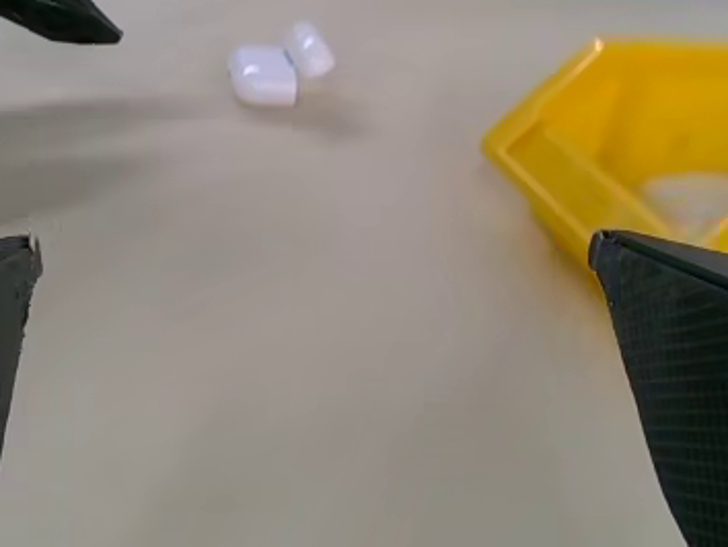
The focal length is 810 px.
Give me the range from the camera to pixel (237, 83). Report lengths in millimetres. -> 425mm
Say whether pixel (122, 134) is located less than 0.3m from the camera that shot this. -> No
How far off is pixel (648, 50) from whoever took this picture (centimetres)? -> 33.2cm
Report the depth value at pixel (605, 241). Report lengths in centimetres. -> 10.6cm
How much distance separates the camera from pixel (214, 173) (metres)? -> 0.363m
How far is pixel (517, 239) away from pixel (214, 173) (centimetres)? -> 13.7cm
